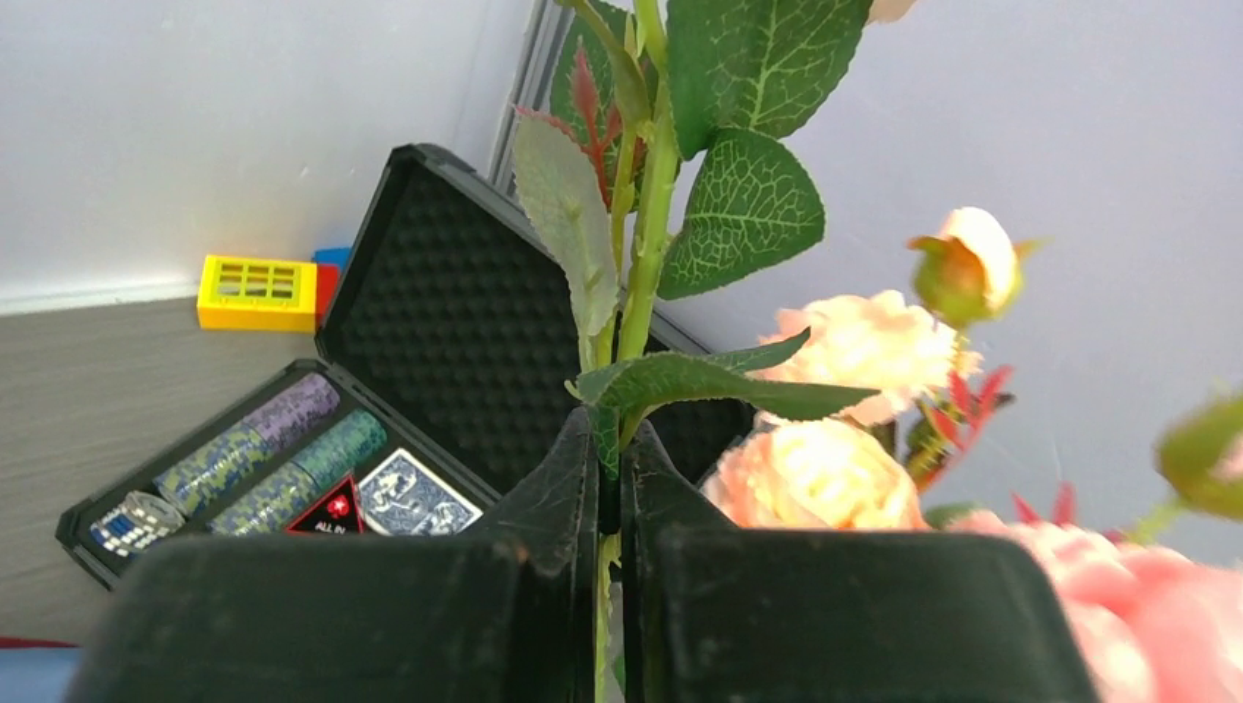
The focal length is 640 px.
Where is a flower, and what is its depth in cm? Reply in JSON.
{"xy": [809, 476], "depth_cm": 18.7}
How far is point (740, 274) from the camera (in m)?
0.113
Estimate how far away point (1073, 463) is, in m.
0.308
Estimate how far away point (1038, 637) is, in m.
0.031
